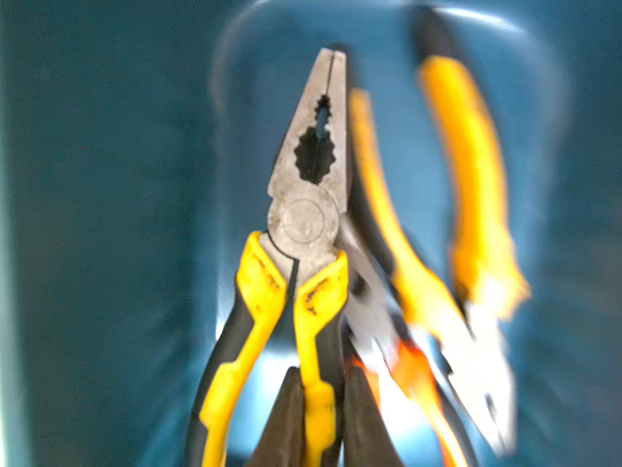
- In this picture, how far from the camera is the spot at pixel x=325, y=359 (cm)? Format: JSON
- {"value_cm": 7.3}
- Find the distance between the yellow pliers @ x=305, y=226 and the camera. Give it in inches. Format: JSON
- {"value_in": 3.1}
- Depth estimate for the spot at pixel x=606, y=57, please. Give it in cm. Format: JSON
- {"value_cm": 7.9}
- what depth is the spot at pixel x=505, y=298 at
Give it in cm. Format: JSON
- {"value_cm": 10.1}
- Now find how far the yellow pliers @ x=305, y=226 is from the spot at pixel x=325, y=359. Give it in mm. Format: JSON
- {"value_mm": 36}
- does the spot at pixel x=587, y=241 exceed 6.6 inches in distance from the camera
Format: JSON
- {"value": false}
